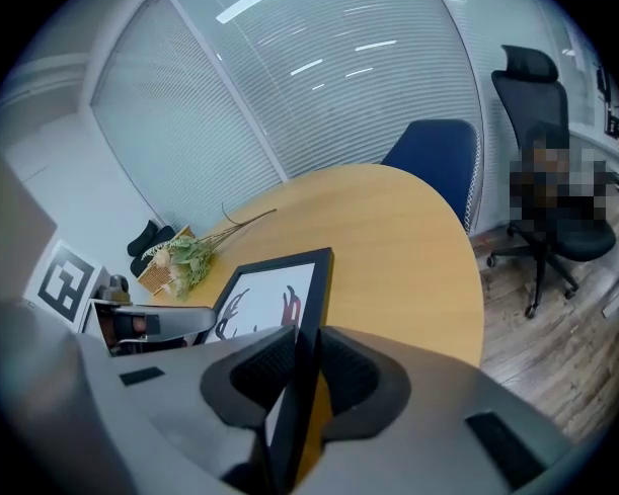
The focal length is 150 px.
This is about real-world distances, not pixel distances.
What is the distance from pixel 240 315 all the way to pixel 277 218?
0.248 m

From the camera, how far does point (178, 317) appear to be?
11.3 centimetres

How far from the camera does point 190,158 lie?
0.634 m

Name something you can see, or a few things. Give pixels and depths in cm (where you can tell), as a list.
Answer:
- black office chair (540, 137)
- blue chair (434, 157): 27.6 cm

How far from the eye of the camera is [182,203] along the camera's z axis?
32.09 inches

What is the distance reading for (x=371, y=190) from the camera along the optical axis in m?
0.251

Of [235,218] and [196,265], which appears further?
[235,218]

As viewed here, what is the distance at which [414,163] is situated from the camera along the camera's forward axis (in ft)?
1.116

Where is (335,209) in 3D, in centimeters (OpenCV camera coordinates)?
(4.5, -6.5, 25.2)

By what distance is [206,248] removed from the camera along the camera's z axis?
0.306 metres

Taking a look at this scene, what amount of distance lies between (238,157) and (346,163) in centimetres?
51.5

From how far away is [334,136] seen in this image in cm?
55.6

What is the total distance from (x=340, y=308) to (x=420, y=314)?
0.195 ft

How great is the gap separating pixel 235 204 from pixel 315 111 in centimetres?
62.2

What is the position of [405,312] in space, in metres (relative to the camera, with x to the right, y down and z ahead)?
(0.067, 0.045, 0.091)

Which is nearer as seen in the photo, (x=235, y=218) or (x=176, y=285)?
(x=176, y=285)

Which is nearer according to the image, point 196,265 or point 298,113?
point 196,265

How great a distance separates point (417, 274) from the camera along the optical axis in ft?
0.350
